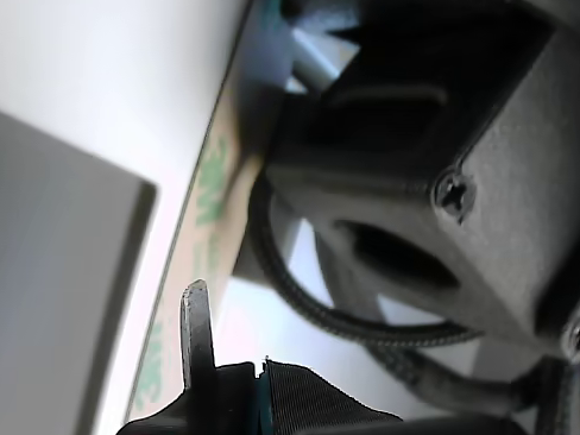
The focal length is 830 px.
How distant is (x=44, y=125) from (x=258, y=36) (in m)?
0.08

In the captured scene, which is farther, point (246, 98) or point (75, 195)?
point (246, 98)

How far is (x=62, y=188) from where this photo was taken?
169 millimetres

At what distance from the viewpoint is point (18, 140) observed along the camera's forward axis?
0.15 metres

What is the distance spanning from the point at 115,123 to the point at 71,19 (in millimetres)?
30

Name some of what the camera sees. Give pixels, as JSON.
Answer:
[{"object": "film strip", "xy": [208, 195]}]

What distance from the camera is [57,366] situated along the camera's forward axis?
18.2 cm

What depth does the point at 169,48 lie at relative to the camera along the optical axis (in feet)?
0.61

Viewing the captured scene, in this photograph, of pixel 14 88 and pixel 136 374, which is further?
pixel 136 374

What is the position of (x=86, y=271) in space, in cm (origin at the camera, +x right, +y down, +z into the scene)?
(-4.7, 1.2, 18.4)

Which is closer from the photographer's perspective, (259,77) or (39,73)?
(39,73)

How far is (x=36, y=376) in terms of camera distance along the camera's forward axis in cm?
17.6

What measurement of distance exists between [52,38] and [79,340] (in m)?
0.07

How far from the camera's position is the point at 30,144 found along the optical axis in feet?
0.51

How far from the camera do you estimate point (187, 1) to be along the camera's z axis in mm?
188

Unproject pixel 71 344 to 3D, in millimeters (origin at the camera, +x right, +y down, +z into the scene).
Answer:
(-52, 30, 185)

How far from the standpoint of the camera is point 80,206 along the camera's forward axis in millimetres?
176

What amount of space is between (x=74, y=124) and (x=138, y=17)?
0.094 feet
